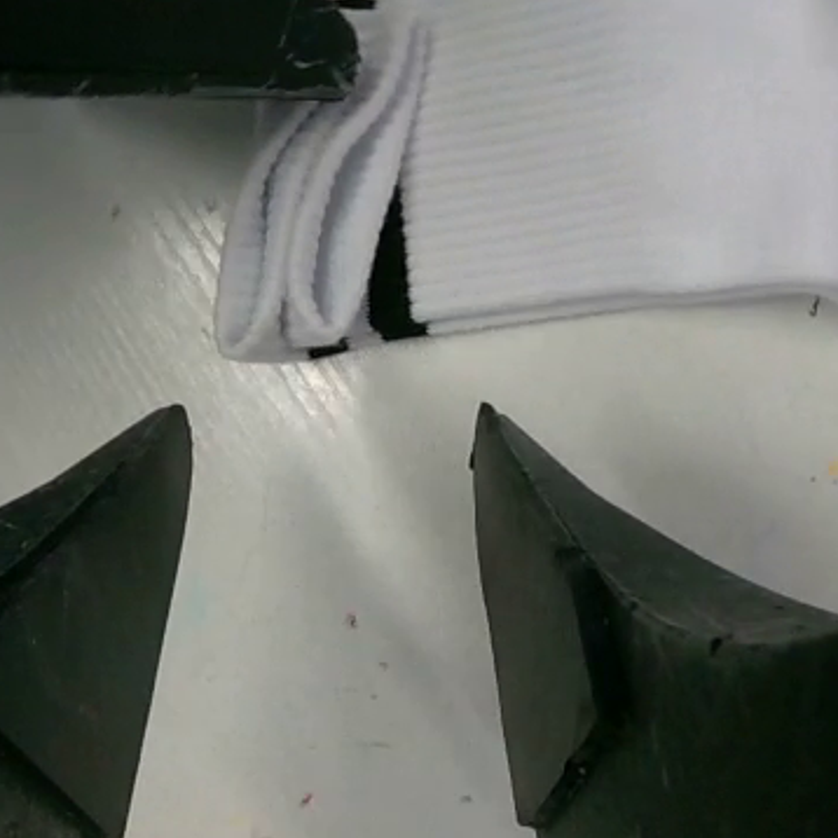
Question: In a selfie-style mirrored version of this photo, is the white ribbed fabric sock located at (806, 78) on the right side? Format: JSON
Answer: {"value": "no"}

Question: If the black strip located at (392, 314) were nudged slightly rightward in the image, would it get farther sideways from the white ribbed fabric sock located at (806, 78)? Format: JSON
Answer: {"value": "no"}

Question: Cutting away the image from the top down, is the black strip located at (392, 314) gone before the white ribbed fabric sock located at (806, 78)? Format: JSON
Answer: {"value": "no"}

